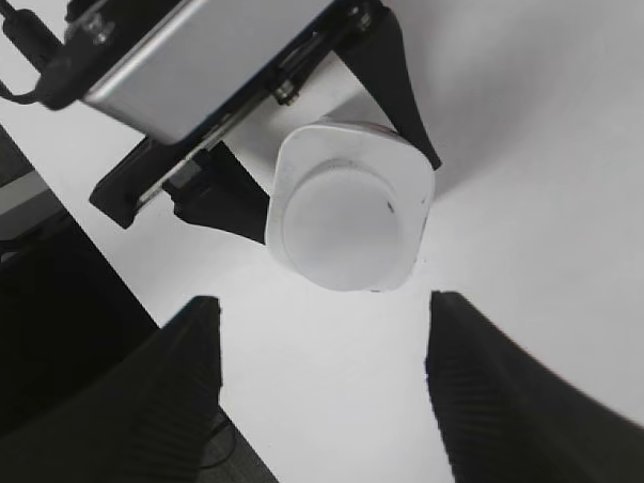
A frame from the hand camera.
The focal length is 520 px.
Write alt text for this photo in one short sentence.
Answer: A black robotic gripper holds a white object with rounded corners and a round top above a pale surface.
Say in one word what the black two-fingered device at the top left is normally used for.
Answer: Gripping
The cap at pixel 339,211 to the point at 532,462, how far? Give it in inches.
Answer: 4.3 inches
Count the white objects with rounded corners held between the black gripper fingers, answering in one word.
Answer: One
